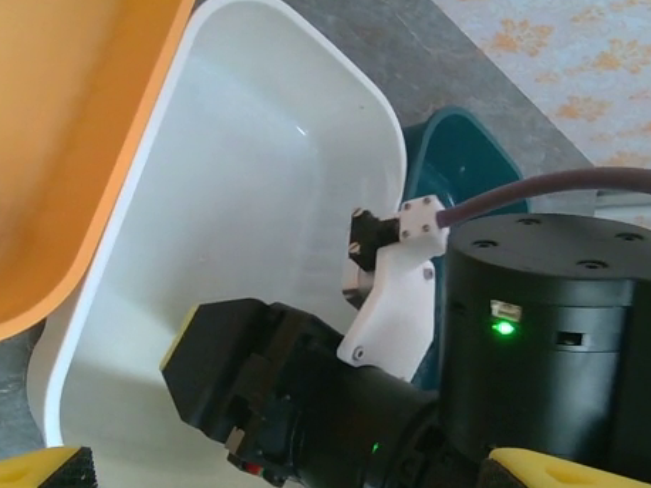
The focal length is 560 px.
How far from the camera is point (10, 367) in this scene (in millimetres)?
241

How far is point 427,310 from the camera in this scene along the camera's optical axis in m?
0.26

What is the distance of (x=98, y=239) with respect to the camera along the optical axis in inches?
8.15

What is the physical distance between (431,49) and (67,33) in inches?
12.23

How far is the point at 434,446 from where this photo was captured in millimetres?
189

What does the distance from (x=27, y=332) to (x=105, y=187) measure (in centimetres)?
9.0

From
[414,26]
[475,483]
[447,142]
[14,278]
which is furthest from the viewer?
[414,26]

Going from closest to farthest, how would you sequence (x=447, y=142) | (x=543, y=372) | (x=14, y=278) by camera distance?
(x=543, y=372) → (x=14, y=278) → (x=447, y=142)

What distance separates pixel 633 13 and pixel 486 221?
38.7cm

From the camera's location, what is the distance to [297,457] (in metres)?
0.22

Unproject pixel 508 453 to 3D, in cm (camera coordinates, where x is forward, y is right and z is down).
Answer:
(8.7, 2.8, 3.2)

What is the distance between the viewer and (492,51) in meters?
0.54

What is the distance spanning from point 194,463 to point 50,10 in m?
0.24

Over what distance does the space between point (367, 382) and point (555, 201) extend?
50.2 cm

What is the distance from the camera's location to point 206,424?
0.737 ft

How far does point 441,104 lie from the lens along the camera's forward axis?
0.49 meters

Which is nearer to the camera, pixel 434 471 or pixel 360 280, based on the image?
pixel 434 471

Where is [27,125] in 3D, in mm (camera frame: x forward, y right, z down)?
(246, -136, -54)

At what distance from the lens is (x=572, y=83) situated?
56.8cm

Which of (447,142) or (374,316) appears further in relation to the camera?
(447,142)

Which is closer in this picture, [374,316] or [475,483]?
[475,483]

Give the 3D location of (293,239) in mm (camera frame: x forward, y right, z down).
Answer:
(360, -21, -2)

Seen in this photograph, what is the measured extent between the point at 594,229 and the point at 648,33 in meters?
0.41
